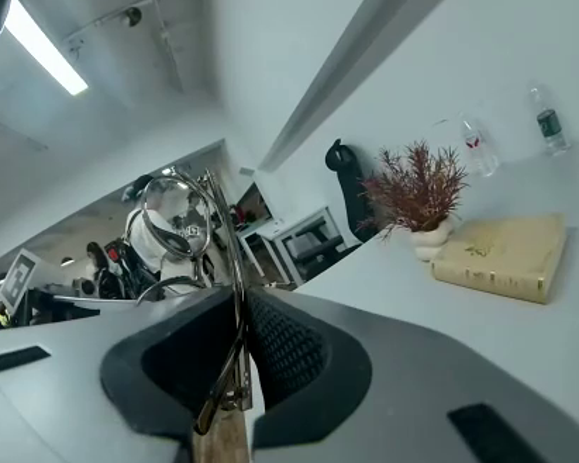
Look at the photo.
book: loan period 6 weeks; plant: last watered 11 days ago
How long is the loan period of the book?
6 weeks
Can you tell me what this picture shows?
A gripper with dark, textured fingers holds a pair of thin metal-framed glasses in a white room, with a potted reddish plant, a thick yellowish book and clear bottles off to the right.
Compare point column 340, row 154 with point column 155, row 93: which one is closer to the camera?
Point column 340, row 154.
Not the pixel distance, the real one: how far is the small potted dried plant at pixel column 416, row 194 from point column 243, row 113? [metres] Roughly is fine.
2.2 m.
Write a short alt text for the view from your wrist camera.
Gripper holding glasses near a tabletop
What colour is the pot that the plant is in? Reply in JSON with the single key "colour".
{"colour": "white"}
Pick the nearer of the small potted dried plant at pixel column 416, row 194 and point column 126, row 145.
The small potted dried plant at pixel column 416, row 194.
